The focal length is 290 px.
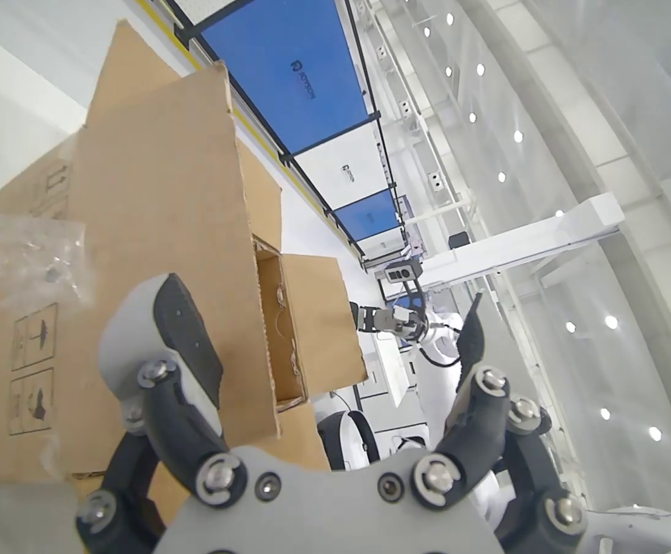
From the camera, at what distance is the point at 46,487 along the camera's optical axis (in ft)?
0.744

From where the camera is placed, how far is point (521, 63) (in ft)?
20.067

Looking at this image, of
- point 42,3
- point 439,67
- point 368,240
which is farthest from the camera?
point 439,67

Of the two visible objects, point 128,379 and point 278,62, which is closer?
point 128,379

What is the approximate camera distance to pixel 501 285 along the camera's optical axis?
704.7cm

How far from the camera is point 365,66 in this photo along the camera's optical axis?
2.410 m

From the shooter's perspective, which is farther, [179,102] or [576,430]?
[576,430]

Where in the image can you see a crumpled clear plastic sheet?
[24,258]

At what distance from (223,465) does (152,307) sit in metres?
0.050

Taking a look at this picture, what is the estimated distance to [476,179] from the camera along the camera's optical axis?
7.897 meters

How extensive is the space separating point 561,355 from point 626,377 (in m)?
1.407

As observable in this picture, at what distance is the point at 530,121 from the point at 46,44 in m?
7.807

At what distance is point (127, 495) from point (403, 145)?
874.2 centimetres

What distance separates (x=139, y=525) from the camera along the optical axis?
2.65 inches

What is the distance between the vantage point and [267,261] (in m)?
0.492

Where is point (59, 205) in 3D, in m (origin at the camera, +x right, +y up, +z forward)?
(-0.189, 0.049, 0.188)

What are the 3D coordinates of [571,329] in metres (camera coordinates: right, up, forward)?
(5.341, -1.189, 6.488)

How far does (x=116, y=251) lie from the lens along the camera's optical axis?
0.173 metres
